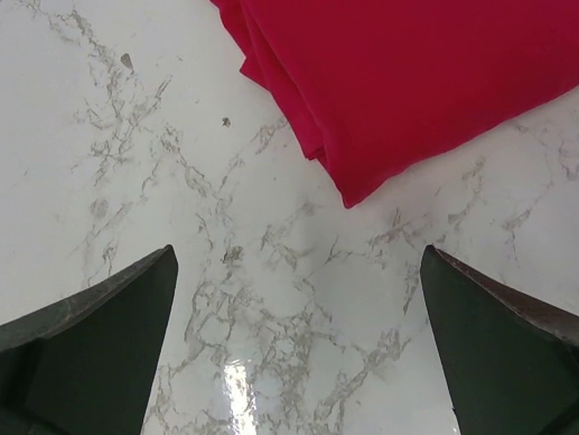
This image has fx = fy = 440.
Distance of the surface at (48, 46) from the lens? Approx. 32 cm
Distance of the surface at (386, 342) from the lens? Approx. 22 cm
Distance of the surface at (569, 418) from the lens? Approx. 7 cm
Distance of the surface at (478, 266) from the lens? Approx. 22 cm
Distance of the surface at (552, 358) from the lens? Approx. 7 cm
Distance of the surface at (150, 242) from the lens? Approx. 26 cm
